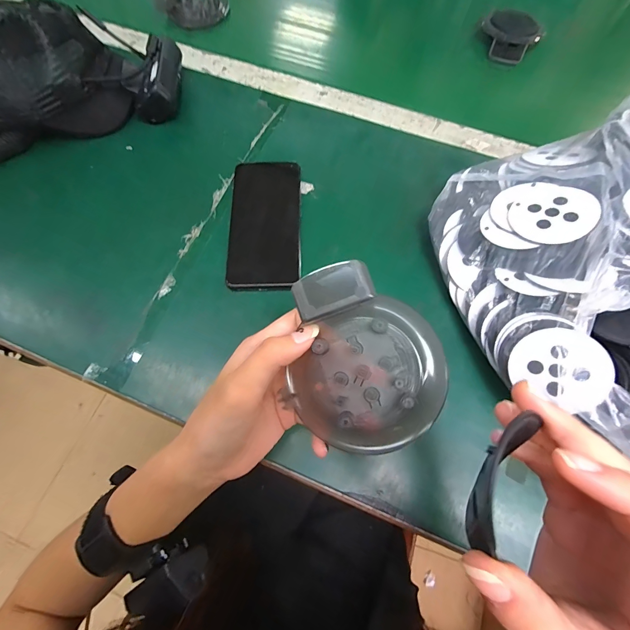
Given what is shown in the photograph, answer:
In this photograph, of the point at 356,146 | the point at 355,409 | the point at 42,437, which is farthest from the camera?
the point at 42,437

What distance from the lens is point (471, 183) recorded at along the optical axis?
327 millimetres

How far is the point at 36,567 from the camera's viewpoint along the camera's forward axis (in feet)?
0.795

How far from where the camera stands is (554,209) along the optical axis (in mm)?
272

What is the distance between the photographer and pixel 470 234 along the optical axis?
301 mm

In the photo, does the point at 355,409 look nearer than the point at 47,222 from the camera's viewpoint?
Yes

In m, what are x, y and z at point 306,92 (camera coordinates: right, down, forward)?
(-0.011, -0.284, 0.414)

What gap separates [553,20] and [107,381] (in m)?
0.909

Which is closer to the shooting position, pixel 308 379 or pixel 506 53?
pixel 308 379

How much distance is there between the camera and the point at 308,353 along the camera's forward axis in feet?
0.631

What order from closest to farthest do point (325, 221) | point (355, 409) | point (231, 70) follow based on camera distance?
point (355, 409) → point (325, 221) → point (231, 70)

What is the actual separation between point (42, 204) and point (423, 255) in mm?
418

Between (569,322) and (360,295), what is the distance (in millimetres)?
173

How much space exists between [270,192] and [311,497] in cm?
36.7

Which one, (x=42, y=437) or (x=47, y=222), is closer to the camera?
(x=47, y=222)

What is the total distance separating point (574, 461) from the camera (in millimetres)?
109

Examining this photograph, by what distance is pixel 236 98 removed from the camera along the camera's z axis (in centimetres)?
41.4

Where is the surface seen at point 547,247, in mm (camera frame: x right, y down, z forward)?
(188, -55, 262)

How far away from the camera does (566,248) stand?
25.6 cm

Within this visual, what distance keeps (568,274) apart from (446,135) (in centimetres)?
23.8

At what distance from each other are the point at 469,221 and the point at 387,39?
0.678m

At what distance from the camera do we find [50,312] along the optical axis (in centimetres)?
31.2

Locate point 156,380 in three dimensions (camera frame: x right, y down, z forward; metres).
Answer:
(-0.141, 0.058, 0.288)
